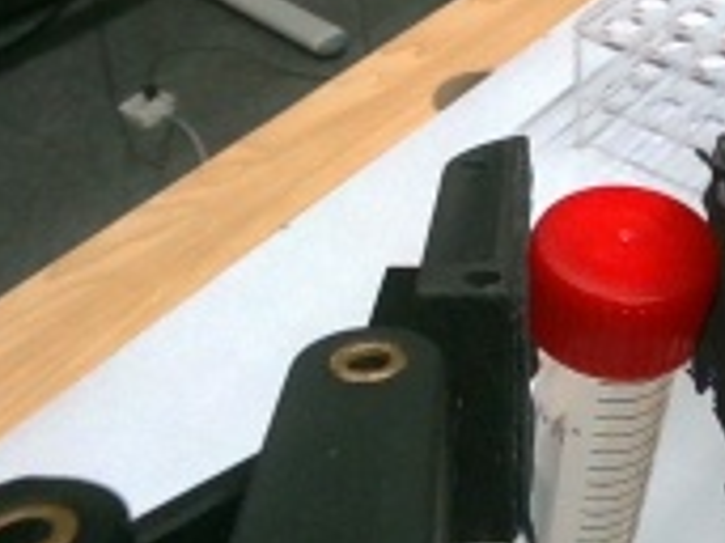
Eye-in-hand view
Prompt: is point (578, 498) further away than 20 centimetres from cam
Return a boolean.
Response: False

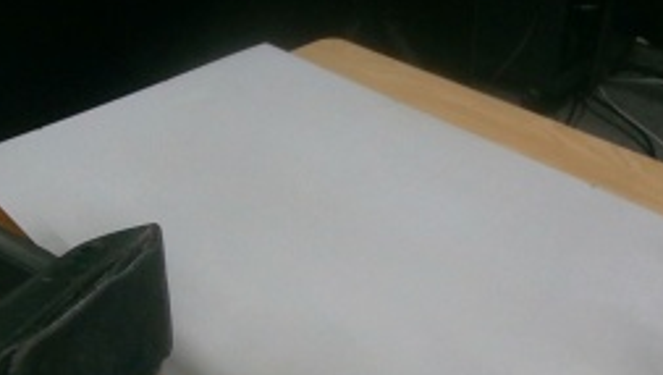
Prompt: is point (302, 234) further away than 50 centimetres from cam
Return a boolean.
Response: False

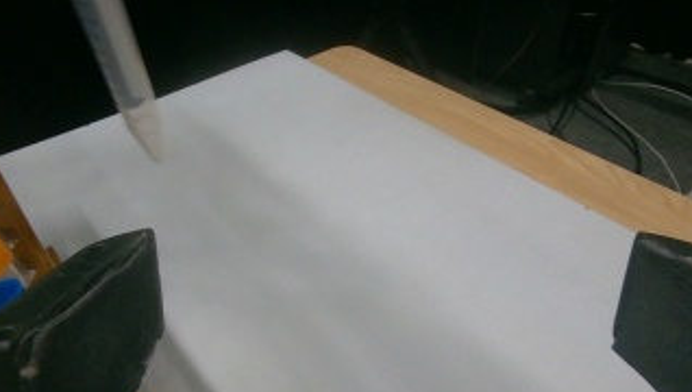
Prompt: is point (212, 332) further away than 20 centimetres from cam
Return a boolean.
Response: True

